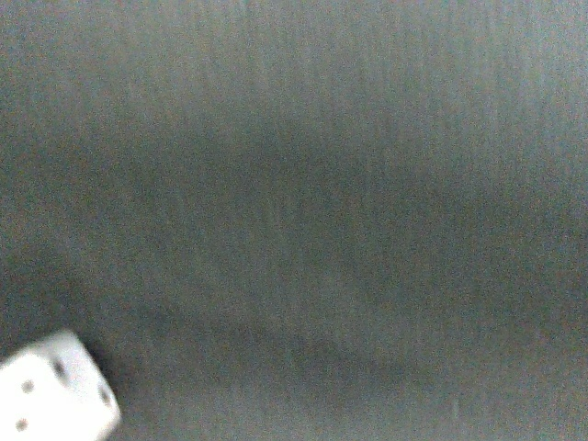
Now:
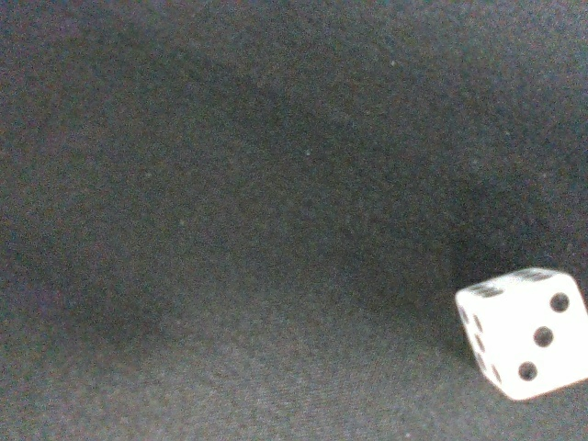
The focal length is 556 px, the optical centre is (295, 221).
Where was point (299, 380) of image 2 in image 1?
out of view
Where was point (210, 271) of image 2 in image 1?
out of view
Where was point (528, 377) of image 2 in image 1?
out of view
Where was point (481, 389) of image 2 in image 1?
out of view
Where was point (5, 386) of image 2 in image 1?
out of view
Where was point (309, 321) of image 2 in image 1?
out of view
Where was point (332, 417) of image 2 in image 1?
out of view
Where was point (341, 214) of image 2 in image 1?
out of view
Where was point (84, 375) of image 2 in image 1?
out of view
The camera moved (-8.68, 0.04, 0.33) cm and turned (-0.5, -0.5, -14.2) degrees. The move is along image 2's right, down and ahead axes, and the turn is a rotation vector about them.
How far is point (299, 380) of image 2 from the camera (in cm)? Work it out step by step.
Match in image 1: out of view, so can't triangulate
Estimated depth ≈ 10.3 cm
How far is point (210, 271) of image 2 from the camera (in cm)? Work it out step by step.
Match in image 1: out of view, so can't triangulate
Estimated depth ≈ 10.3 cm
